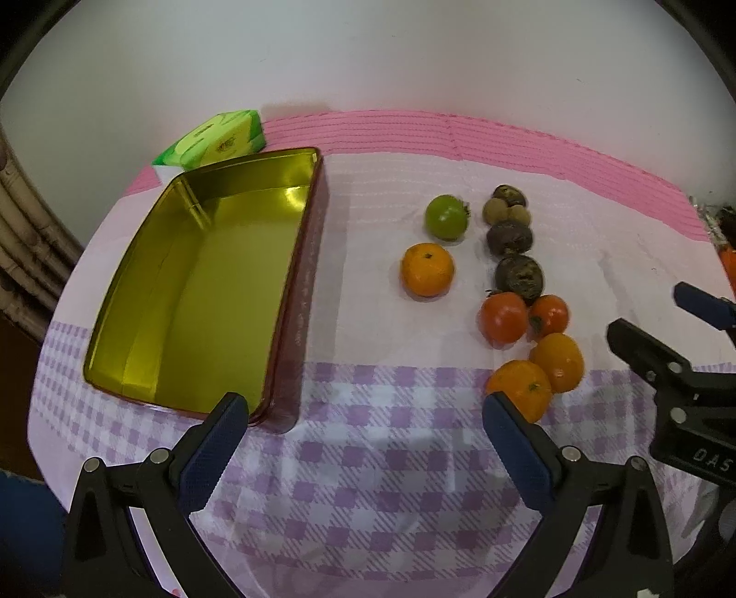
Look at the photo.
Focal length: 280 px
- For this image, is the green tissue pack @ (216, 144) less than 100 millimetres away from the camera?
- No.
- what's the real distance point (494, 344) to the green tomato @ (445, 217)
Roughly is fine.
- 103 millimetres.
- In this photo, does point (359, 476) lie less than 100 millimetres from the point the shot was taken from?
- No.
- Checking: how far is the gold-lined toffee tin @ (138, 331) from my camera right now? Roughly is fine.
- 199 millimetres.
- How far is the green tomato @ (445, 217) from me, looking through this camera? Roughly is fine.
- 206 millimetres.
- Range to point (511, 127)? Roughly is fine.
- 340 millimetres.
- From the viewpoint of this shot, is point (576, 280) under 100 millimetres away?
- No.
